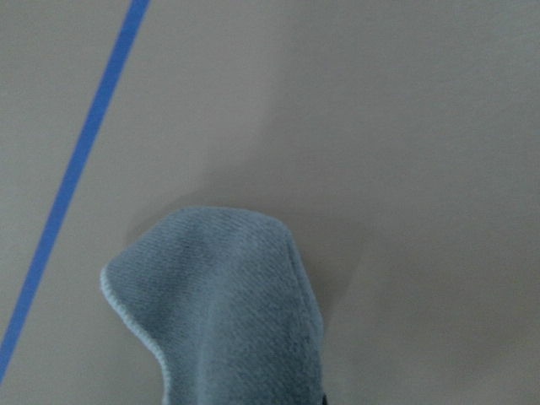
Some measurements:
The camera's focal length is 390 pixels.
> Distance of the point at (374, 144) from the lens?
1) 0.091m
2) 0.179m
2
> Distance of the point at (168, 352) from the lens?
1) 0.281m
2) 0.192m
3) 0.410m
2
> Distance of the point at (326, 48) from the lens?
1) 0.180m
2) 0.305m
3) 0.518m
1
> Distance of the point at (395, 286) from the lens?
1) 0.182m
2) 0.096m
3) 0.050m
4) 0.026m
1
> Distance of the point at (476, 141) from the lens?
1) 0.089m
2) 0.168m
2
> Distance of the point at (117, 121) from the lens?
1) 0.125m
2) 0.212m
2
